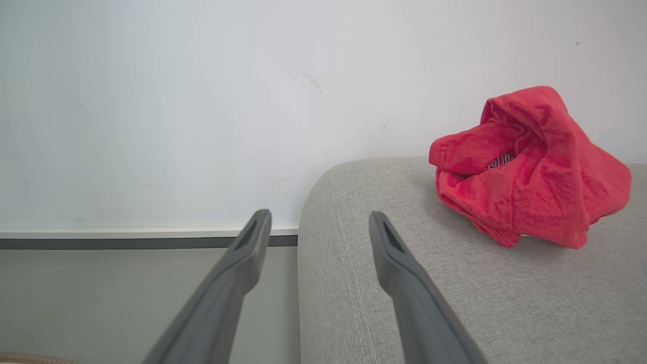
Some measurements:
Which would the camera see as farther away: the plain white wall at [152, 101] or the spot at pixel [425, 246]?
the plain white wall at [152, 101]

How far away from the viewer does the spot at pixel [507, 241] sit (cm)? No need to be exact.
roughly 21 cm

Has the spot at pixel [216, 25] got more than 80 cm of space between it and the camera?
no

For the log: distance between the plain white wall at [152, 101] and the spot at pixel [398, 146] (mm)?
roughly 499 mm

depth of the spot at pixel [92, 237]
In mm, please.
roughly 594 mm

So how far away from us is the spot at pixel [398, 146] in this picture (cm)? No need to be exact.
roughly 55 cm

